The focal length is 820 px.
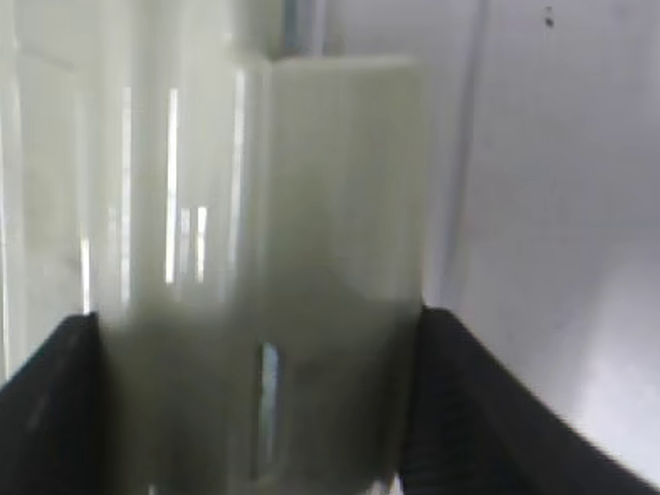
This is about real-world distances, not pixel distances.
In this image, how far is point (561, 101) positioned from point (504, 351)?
1.76 inches

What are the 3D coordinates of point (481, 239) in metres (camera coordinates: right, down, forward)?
(0.027, -0.002, 0.150)

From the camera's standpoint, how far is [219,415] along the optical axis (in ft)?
0.308

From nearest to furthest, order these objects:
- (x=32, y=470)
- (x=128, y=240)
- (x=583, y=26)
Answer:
(x=32, y=470) < (x=128, y=240) < (x=583, y=26)

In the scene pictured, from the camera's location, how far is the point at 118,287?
0.332ft

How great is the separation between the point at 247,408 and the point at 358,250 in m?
0.022

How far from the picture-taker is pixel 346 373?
3.75 inches

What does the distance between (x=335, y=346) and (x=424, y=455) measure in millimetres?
21

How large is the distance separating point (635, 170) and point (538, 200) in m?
0.017

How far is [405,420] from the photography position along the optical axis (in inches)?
4.36

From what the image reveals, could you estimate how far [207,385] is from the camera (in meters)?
0.094

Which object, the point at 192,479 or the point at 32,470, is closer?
the point at 32,470

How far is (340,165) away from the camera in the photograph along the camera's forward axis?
86mm

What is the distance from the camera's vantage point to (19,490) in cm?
7.4

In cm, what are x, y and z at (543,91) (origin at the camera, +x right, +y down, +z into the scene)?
(3.5, -2.6, 13.7)

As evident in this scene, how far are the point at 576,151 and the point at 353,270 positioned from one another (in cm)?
6.0

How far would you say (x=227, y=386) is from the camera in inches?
3.65

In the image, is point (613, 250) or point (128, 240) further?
point (613, 250)

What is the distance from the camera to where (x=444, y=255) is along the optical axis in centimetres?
15.6

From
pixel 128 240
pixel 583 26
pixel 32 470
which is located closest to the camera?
pixel 32 470

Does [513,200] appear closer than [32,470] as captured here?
No

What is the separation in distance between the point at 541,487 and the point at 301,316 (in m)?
0.029

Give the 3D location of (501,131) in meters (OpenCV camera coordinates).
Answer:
(0.029, -0.020, 0.144)
